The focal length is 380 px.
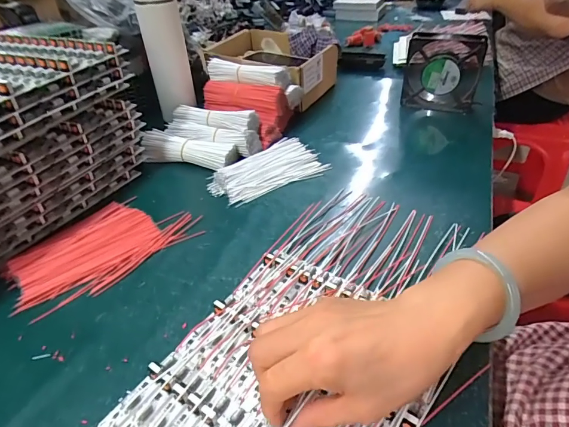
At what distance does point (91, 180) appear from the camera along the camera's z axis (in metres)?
0.490

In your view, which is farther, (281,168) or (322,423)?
(281,168)

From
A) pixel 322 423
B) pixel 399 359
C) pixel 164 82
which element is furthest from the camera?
pixel 164 82

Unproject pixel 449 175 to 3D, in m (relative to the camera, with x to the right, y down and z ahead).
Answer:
(0.226, -0.052, 0.515)

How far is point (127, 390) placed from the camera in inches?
11.65

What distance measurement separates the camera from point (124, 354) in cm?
32.2

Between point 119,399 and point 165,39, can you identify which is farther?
point 165,39

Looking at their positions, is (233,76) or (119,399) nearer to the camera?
(119,399)

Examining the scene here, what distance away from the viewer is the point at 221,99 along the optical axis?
2.093 ft

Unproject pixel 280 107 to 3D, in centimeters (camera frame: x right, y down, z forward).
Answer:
(-0.6, -17.1, 60.5)

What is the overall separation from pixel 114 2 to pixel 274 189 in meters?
0.391

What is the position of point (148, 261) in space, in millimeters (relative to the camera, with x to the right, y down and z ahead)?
(-148, 52, 410)

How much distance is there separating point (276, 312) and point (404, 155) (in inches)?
13.50

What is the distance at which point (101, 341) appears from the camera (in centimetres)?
33.2

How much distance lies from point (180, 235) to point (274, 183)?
0.483 feet

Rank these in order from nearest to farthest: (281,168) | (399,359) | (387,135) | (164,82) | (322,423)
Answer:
1. (399,359)
2. (322,423)
3. (281,168)
4. (387,135)
5. (164,82)

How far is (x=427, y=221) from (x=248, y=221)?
8.36 inches

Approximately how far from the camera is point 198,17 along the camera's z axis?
1213 mm

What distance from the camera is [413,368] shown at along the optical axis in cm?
22.0

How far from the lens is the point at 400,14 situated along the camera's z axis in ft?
4.182

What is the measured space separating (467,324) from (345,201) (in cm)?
25.3

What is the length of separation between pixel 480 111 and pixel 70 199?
65.3 cm

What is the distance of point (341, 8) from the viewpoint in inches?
49.06
